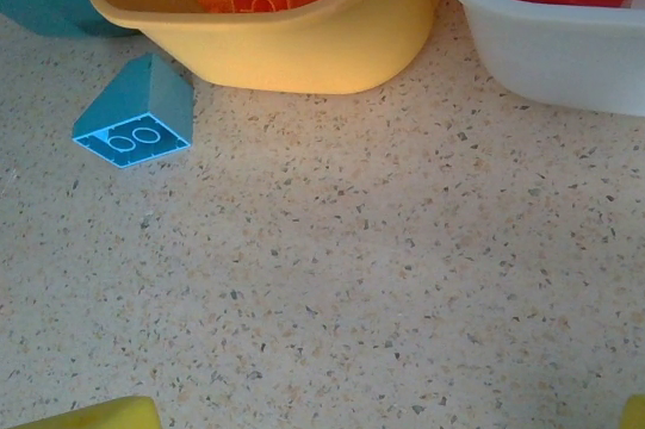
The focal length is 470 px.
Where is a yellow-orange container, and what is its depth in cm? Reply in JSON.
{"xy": [351, 39], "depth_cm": 17.9}
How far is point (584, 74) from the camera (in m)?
0.156
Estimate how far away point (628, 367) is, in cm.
15.6
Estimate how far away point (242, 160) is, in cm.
23.5
